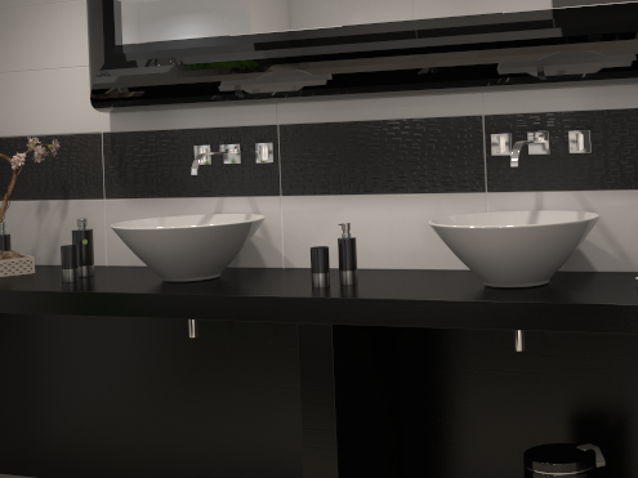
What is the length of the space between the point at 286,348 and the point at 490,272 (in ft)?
3.36

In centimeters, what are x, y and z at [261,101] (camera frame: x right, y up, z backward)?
(-22, 53, -437)

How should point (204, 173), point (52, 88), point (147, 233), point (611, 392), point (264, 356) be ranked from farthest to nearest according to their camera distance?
1. point (52, 88)
2. point (204, 173)
3. point (264, 356)
4. point (147, 233)
5. point (611, 392)

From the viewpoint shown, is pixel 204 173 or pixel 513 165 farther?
pixel 204 173

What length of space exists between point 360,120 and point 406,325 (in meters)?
1.04

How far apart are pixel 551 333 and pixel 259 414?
1.21 metres

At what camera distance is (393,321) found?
11.7ft

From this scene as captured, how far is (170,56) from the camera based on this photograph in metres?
4.37

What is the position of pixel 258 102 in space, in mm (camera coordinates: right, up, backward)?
(-232, 524, -4401)

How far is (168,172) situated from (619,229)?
1882mm

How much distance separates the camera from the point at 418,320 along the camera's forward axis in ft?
11.5

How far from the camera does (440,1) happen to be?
3792 mm

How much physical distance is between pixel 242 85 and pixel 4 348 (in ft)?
5.26

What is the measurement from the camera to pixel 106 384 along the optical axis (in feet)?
15.6

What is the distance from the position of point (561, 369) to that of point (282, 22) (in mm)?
1562

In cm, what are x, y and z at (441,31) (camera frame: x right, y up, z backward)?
(41, 70, -381)

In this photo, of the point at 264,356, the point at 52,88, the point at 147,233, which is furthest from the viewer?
the point at 52,88

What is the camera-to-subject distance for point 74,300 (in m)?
4.18

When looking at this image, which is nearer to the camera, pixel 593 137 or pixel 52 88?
pixel 593 137

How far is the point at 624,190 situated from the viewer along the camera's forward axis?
3.81 m

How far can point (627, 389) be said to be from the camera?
370cm

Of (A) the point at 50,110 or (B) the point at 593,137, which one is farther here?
(A) the point at 50,110

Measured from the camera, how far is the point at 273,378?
4.37m
